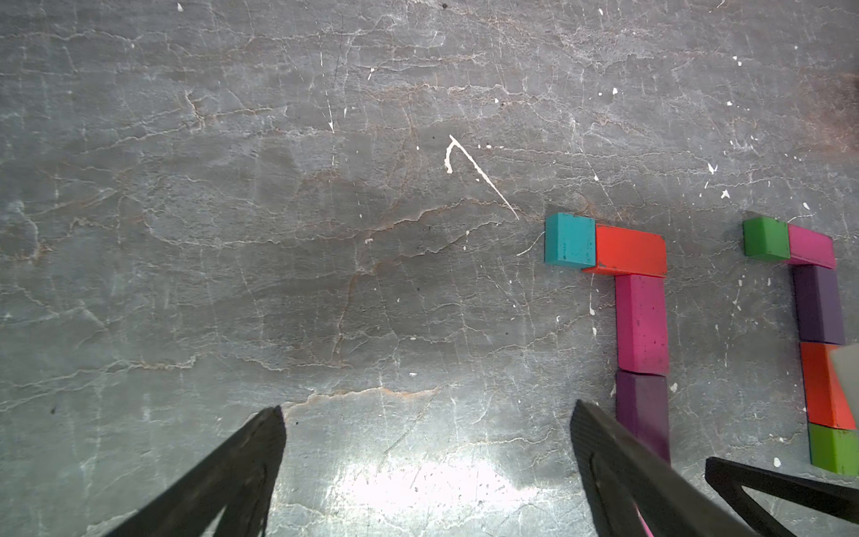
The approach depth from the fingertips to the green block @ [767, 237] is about 165 millimeters.
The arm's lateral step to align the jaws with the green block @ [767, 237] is 280 millimeters right.
